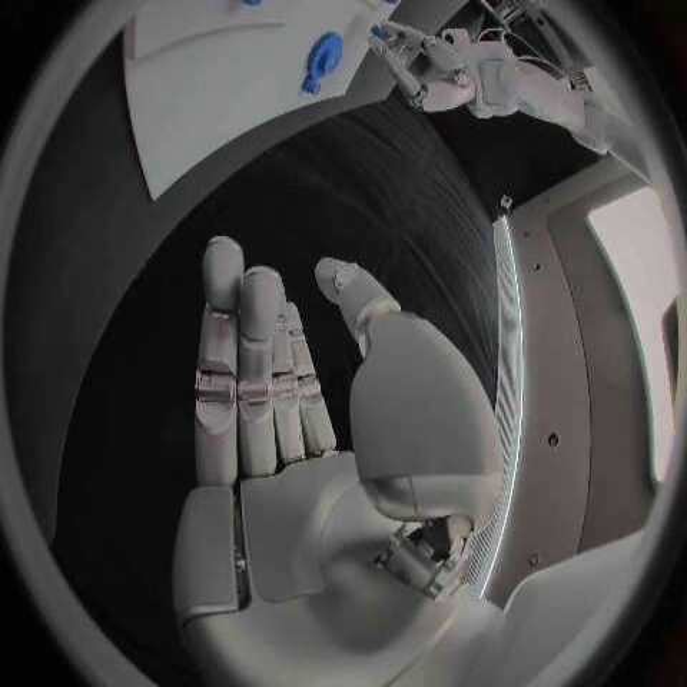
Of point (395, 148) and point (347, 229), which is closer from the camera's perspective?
point (347, 229)

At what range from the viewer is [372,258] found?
0.839 metres

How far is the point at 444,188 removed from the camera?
1413mm

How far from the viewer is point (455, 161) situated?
6.104 ft

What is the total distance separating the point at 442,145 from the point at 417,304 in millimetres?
2184

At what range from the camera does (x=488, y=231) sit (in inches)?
78.89

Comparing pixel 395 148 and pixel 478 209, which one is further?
pixel 478 209

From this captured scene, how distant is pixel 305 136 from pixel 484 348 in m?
1.700

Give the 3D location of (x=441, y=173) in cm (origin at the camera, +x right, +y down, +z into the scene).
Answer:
(101.4, -132.9, 145.5)

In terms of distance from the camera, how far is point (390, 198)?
3.184 feet

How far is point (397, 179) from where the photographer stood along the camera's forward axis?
1040mm

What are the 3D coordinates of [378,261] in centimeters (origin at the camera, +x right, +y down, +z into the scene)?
(18.7, -30.3, 85.2)

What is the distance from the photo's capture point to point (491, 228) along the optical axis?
2.143 metres

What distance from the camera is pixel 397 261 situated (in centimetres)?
91.4

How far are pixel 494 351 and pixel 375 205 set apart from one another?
58.51 inches

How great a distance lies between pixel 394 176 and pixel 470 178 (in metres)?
2.152

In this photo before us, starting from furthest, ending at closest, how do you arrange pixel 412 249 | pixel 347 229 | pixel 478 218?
pixel 478 218 → pixel 412 249 → pixel 347 229

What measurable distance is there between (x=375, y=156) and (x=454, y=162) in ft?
5.841

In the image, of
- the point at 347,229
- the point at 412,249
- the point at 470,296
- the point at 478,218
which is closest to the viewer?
the point at 347,229

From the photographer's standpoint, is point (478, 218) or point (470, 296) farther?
point (478, 218)

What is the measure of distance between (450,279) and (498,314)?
1.095 meters

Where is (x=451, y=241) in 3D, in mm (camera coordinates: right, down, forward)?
(884, -634, 1272)

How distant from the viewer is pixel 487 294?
5.011 ft
